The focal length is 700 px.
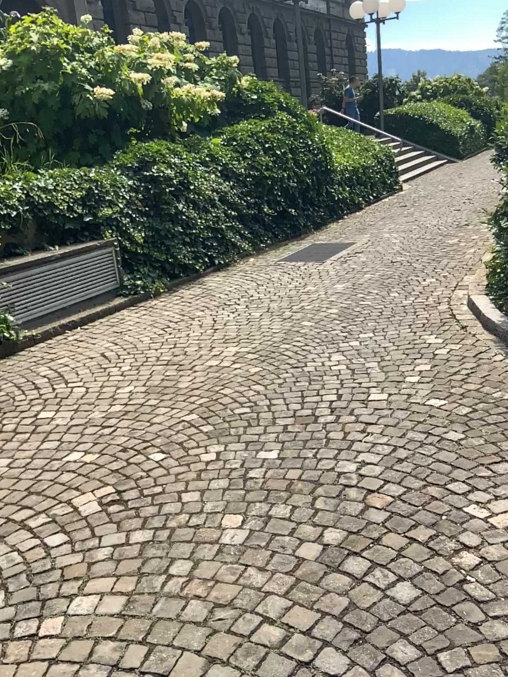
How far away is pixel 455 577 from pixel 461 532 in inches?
11.0

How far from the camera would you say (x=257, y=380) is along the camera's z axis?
14.3 ft

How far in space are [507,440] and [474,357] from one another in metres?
1.19

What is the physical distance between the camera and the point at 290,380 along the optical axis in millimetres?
4275

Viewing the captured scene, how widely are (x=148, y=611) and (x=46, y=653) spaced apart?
0.33 metres

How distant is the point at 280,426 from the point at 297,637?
1593 mm

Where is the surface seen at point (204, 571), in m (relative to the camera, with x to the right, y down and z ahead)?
(-0.17, 0.82, 2.44)

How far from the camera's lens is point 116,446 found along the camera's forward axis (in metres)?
3.59

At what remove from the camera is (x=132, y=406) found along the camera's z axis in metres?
4.19

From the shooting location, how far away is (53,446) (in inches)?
145

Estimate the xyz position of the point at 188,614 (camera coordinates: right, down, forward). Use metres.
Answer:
(-0.21, 0.88, 2.22)

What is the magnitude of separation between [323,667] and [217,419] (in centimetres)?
196

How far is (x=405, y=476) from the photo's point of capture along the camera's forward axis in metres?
2.95

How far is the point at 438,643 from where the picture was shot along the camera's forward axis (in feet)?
6.46

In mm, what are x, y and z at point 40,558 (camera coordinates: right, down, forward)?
(-802, 826, 2627)

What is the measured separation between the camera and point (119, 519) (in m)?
2.85

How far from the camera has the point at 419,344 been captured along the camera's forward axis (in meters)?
4.65
